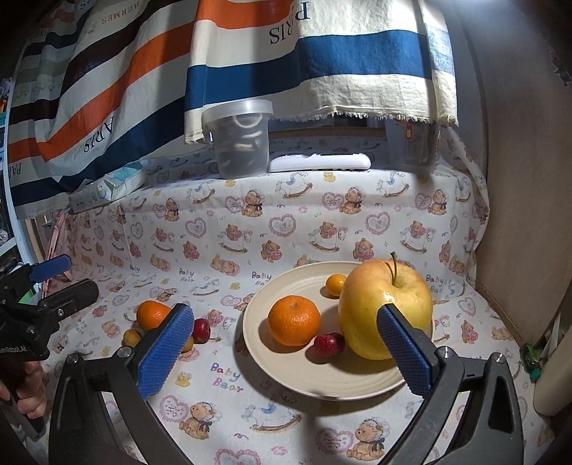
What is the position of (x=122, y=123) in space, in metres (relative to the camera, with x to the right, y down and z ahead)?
(-0.293, -0.211, 0.267)

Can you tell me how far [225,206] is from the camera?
299mm

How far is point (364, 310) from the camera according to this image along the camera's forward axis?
151 mm

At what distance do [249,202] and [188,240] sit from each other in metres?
0.121

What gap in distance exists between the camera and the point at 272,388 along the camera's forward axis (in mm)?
158

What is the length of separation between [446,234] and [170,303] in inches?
15.95

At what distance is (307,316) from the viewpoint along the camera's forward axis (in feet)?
0.622

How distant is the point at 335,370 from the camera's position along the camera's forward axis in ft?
0.552

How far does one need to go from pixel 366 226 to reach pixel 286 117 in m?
0.206

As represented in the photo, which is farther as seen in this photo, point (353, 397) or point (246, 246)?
point (246, 246)

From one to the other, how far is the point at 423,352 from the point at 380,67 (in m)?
0.271

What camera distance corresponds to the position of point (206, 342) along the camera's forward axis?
0.211 meters

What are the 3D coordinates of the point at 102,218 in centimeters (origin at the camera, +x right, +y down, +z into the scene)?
(-37.6, -4.7, 32.9)

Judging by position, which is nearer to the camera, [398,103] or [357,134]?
[398,103]

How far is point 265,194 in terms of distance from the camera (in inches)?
11.22

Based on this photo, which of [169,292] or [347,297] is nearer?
[347,297]

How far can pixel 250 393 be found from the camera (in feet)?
0.509

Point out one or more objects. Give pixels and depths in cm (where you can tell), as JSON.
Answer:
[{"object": "white remote", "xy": [319, 162], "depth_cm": 27.7}, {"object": "cream plate", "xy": [286, 379]}, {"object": "mandarin", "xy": [294, 320], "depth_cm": 18.5}, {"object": "wooden panel", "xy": [529, 179]}, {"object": "big yellow apple", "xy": [380, 301]}, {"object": "clear container", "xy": [411, 146]}]
